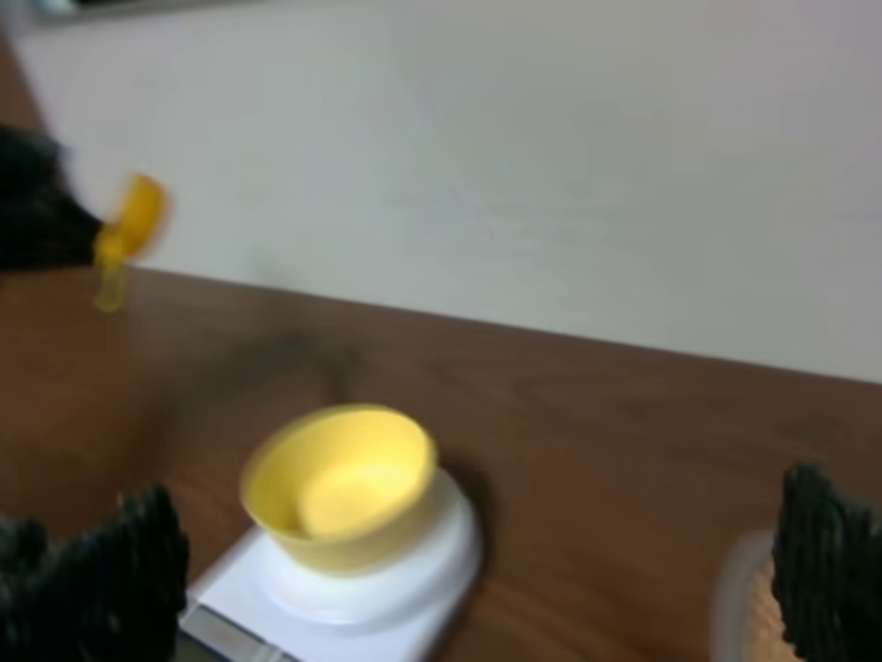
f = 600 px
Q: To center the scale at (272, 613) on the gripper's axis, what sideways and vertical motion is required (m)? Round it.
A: To point right at the scale, I need to shift 0.12 metres left and 0.24 metres down.
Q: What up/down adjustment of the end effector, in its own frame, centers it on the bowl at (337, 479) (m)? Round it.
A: The up/down offset of the bowl at (337, 479) from the tool axis, in the gripper frame, is 0.20 metres down.
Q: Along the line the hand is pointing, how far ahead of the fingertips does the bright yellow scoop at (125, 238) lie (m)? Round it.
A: Along the tool axis, the bright yellow scoop at (125, 238) sits beyond the tool tip by 0.33 metres.
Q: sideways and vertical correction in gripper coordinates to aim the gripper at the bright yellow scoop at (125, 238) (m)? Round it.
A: To line the gripper up with the bright yellow scoop at (125, 238) in its own frame, it should move 0.24 metres left and 0.05 metres down.
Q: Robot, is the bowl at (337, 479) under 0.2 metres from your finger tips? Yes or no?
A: No.
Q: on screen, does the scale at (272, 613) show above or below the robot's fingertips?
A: In the photo, the scale at (272, 613) is below the robot's fingertips.
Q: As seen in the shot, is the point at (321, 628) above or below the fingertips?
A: In the shot, the point at (321, 628) is below the fingertips.
